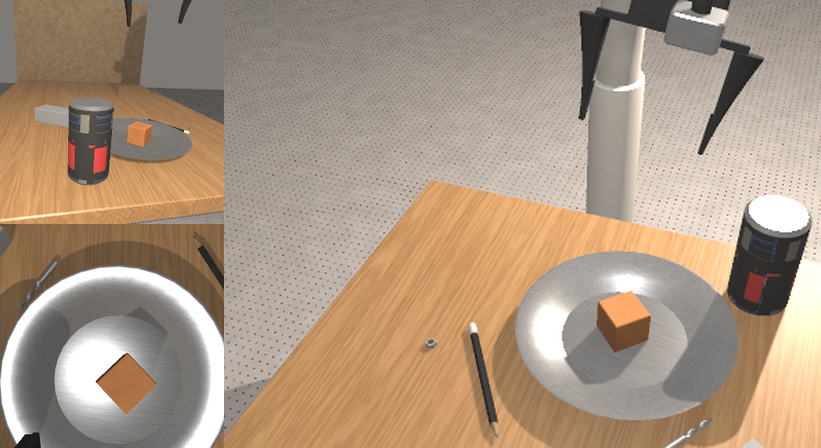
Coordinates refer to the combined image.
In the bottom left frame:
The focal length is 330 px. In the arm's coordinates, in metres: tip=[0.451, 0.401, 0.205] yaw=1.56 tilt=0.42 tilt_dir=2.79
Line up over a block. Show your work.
Block: at (125, 382)
Spot straight below the gripper: (127, 393)
Offset right in the image ≈ -0.002 m
Offset up in the image ≈ 0.009 m
Image right, in the arm's axes = (cos(yaw), sin(yaw)) = (cos(1.56), sin(1.56)) = (0.011, 1.000)
Image up, in the arm's axes = (-sin(yaw), cos(yaw)) = (-1.000, 0.011)
Move = offset right × image right + offset up × image up = -0.002 × (0.011, 1.000) + 0.009 × (-1.000, 0.011) = (-0.009, -0.002) m
New position = tip + move = (0.451, 0.401) + (-0.009, -0.002) = (0.442, 0.399) m
Length of the move = √((-0.009)² + (-0.002)²) = 0.009 m
Lined up before moving (within 0.02 m)? 0.009 < 0.02, so yes
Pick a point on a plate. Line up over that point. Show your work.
Plate: at (94, 339)
Spot straight below the gripper: (127, 393)
Offset right in the image ≈ -0.031 m
Offset up in the image ≈ 0.053 m
Image right, in the arm's axes = (cos(yaw), sin(yaw)) = (cos(1.56), sin(1.56)) = (0.011, 1.000)
Image up, in the arm's axes = (-sin(yaw), cos(yaw)) = (-1.000, 0.011)
Move = offset right × image right + offset up × image up = -0.031 × (0.011, 1.000) + 0.053 × (-1.000, 0.011) = (-0.053, -0.030) m
New position = tip + move = (0.451, 0.401) + (-0.053, -0.030) = (0.398, 0.371) m
Length of the move = √((-0.053)² + (-0.030)²) = 0.061 m
Lined up before moving (within 0.02 m)? 0.061 ≥ 0.02, so no
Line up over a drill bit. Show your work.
Drill bit: at (39, 283)
Spot straight below the gripper: (127, 393)
Offset right in the image ≈ -0.087 m
Offset up in the image ≈ 0.111 m
Image right, in the arm's axes = (cos(yaw), sin(yaw)) = (cos(1.56), sin(1.56)) = (0.011, 1.000)
Image up, in the arm's axes = (-sin(yaw), cos(yaw)) = (-1.000, 0.011)
Move = offset right × image right + offset up × image up = -0.087 × (0.011, 1.000) + 0.111 × (-1.000, 0.011) = (-0.112, -0.086) m
New position = tip + move = (0.451, 0.401) + (-0.112, -0.086) = (0.339, 0.315) m
Length of the move = √((-0.112)² + (-0.086)²) = 0.141 m
Lined up before moving (within 0.02 m)? 0.141 ≥ 0.02, so no
